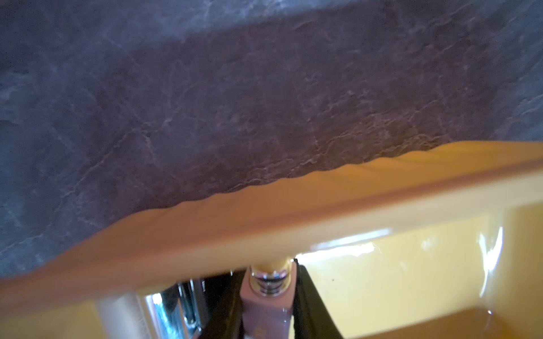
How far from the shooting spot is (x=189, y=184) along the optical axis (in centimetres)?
9.7

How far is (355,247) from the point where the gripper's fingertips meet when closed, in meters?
0.049

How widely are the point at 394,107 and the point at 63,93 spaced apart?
0.154m

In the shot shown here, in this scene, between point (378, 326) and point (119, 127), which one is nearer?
point (119, 127)

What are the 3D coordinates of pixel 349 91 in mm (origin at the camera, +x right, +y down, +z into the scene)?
(39, -35, 91)

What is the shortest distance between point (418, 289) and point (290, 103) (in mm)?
129

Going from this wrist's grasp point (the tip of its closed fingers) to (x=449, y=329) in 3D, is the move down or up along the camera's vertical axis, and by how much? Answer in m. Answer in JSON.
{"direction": "down", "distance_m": 0.046}

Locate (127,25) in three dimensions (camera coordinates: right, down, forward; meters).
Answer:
(-0.060, -0.057, 0.081)

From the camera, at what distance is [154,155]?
93 millimetres

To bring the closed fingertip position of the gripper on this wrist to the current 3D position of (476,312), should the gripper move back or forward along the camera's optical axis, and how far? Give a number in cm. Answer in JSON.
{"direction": "forward", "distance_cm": 2.4}

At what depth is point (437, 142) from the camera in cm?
9.9

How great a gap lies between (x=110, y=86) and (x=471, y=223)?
196mm

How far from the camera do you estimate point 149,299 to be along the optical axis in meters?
0.086

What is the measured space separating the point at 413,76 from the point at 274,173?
0.080 metres

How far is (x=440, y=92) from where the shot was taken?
94 millimetres

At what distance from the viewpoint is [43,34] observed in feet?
0.263

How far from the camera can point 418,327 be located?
0.398 feet

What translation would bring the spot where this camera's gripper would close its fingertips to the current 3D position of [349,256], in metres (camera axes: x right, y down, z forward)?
(0.045, -0.004, 0.011)

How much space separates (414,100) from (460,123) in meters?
0.029

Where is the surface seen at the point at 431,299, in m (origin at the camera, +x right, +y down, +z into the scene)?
(0.100, 0.076, 0.117)

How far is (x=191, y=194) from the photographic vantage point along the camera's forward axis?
9.8cm

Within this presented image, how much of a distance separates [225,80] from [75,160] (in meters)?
0.081

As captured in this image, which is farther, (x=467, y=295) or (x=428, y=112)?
(x=467, y=295)

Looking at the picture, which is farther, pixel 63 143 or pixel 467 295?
pixel 467 295

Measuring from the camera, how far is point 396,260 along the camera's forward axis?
0.109 metres
